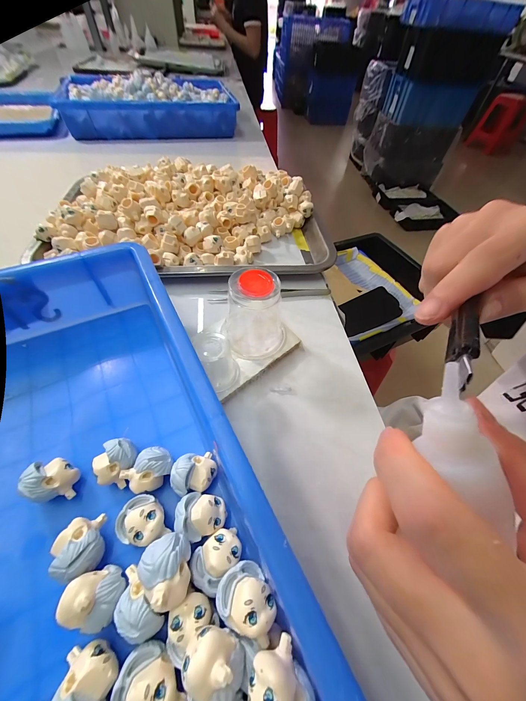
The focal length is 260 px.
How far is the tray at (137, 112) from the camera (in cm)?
57.2
